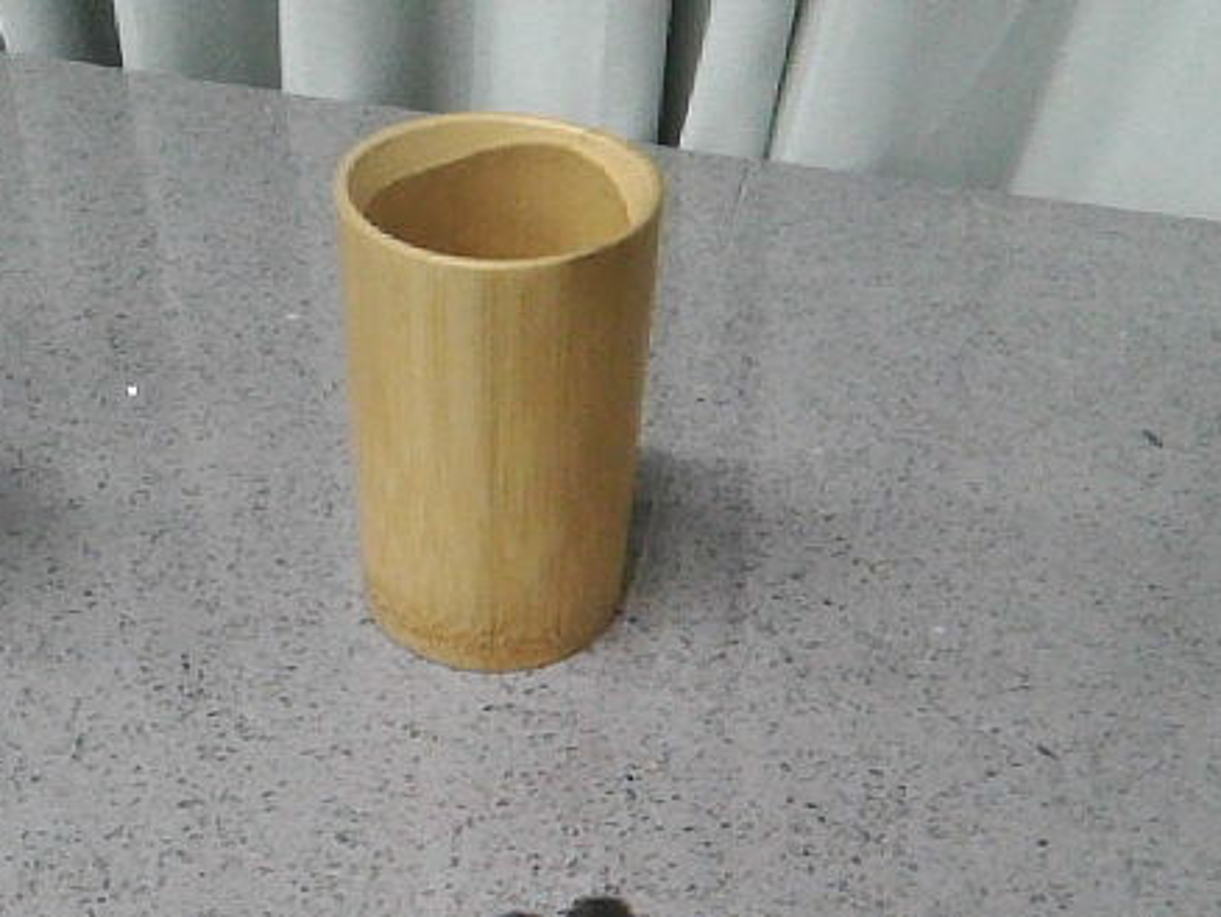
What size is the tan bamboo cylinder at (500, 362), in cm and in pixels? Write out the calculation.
Physical size ≈ 14.8 cm
Edge pixels: (500, 115), (500, 670)
Apparent size = 670 − 115 = 555 px
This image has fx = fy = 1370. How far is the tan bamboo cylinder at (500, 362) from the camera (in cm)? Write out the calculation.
Distance = focal length × physical size / apparent size = 1370 × 14.8 / 555 = 36.5 cm
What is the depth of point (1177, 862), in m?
0.355
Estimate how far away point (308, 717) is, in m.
0.376
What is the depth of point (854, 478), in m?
0.471
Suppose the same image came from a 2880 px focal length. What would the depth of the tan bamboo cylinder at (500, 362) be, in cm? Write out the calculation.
Distance = focal length × physical size / apparent size = 2880 × 14.8 / 555 = 76.8 cm
